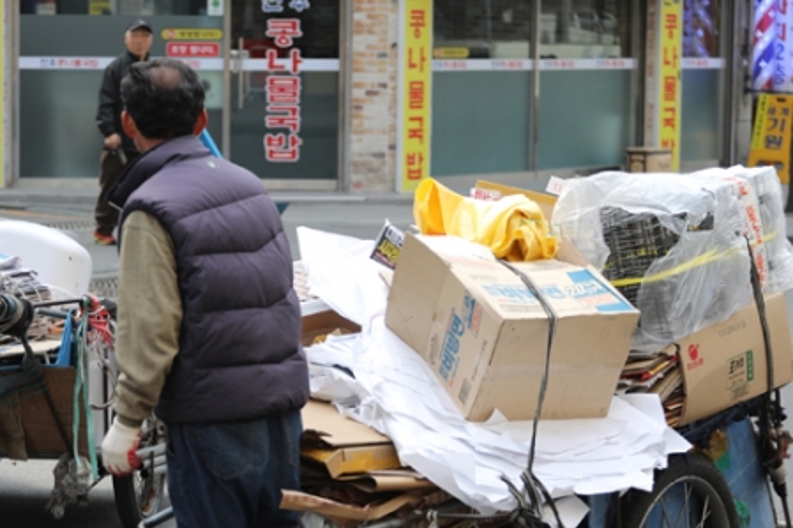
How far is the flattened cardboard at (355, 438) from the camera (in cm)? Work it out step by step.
Edge pixels: (302, 411), (400, 467)
True span ≈ 29.0 cm
Apparent span = √((400 - 302)² + (467 - 411)²) = 113 px
Focal length ≈ 3050 px
Depth = focal length × true span / apparent span = 3050 × 29.0 / 113 = 782.7 cm
